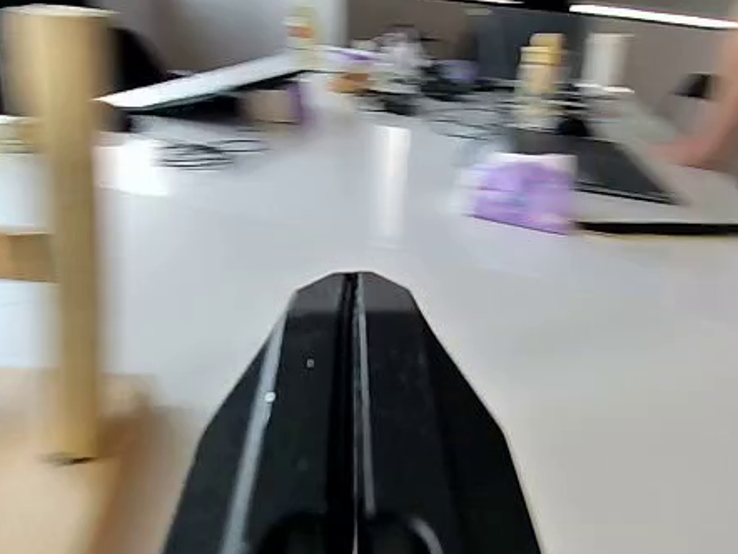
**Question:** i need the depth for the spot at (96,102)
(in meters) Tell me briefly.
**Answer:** Estimated at 0.205 m.

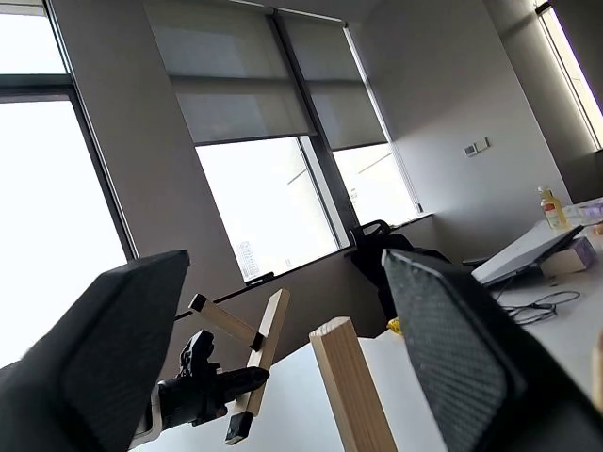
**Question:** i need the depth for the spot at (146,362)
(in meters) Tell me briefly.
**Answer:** Estimated at 0.075 m.

